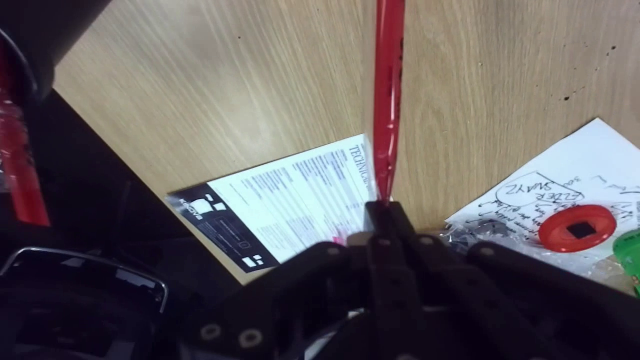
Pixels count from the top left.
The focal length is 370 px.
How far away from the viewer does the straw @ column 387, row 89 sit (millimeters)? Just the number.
155
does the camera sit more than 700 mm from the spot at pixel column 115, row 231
Yes.
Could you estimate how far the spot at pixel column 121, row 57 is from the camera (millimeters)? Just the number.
358
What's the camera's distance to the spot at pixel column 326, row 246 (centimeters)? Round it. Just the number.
12
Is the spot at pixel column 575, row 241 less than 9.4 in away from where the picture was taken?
No.
